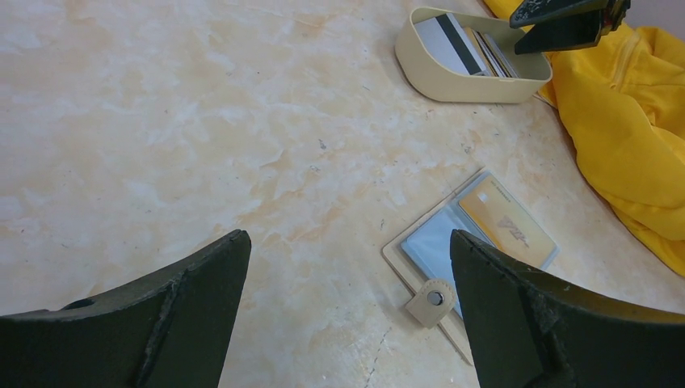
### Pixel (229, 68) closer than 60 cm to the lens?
yes

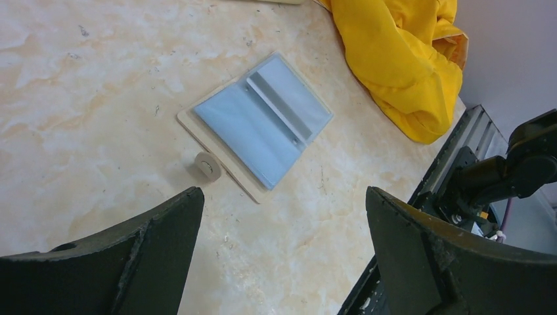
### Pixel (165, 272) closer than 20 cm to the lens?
yes

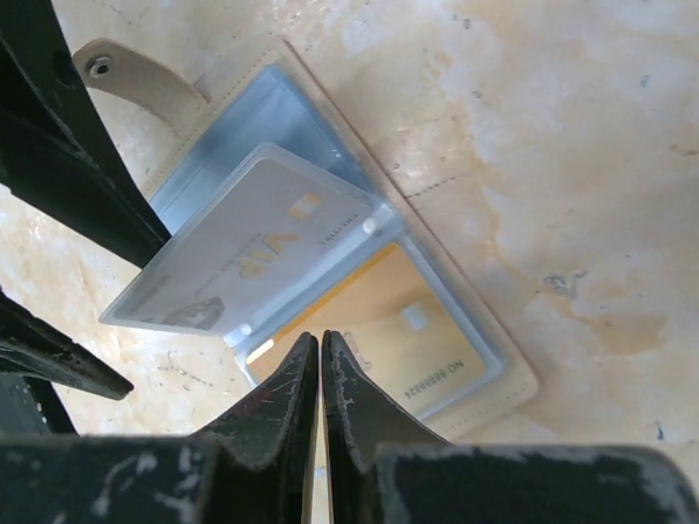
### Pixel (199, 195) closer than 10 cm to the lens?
no

